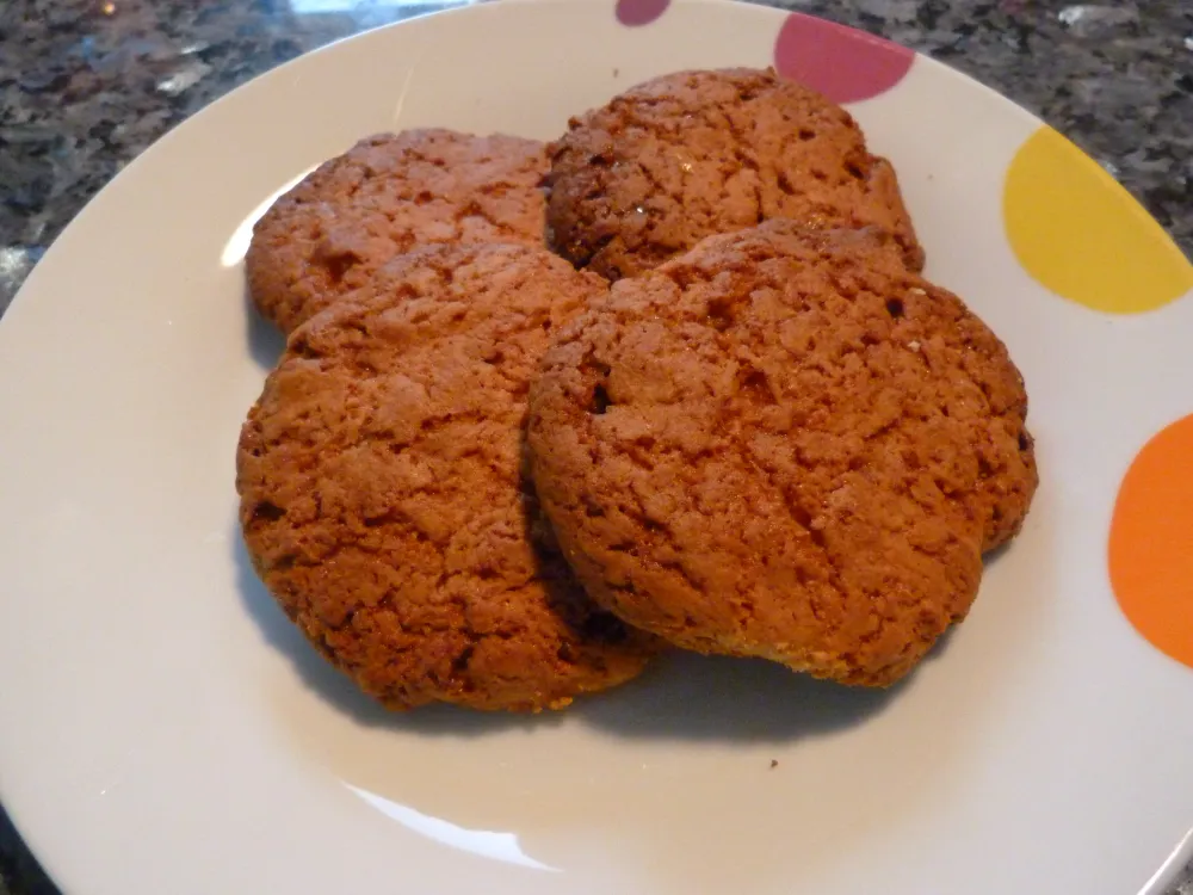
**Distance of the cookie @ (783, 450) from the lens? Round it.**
Approximately 24 cm

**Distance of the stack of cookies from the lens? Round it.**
Approximately 24 cm

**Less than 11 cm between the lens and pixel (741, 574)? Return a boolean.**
False

